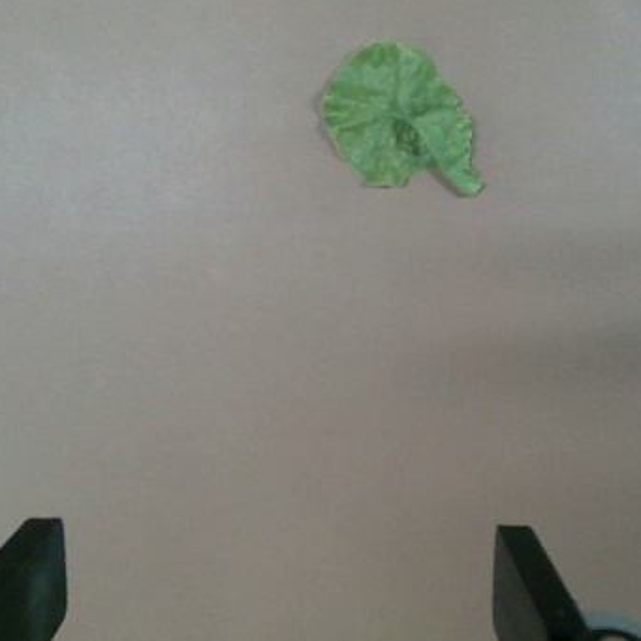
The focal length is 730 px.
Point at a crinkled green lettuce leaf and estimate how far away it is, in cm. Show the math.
Position in the image: (393, 117)
Endpoints: (349, 161), (458, 98)
Size in the image = sqrt((458 - 349)**2 + (161 - 98)**2) = 126 px
Physical size ~ 10.1 cm
Distance from the camera = focal length * physical size / size in the image = 730 * 10.1 / 126 = 58.5 cm
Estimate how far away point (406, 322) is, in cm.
61.7
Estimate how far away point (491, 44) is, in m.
0.590
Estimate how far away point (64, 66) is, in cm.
59.6
